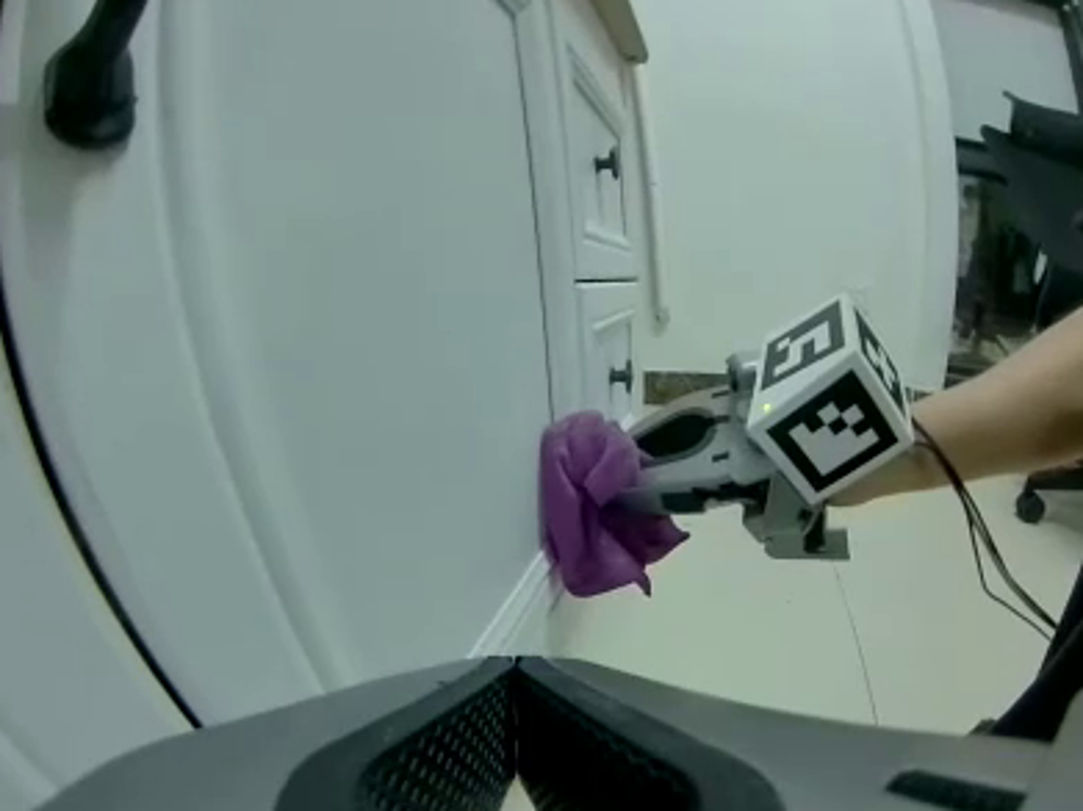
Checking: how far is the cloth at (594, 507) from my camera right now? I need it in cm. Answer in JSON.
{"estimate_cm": 27.1}

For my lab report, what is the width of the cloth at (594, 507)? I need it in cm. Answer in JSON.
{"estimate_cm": 7.4}

